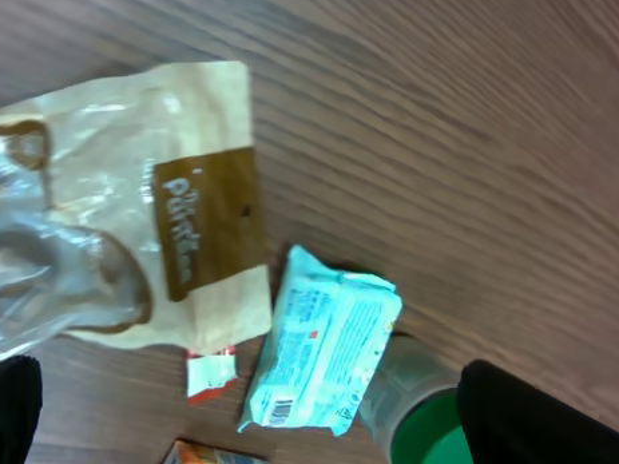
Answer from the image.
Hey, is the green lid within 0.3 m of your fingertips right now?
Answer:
yes
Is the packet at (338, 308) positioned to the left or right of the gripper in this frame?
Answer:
right
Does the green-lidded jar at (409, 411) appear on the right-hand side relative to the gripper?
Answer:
yes
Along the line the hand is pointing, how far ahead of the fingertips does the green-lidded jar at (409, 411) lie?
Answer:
approximately 0.104 m
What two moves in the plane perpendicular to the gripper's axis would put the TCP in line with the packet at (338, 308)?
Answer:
0.048 m right and 0.077 m down
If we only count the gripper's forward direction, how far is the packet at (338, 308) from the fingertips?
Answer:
approximately 0.135 m
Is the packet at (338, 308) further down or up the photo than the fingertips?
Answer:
up
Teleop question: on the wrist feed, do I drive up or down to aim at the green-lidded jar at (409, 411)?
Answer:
down
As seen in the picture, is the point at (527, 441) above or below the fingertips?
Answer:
below
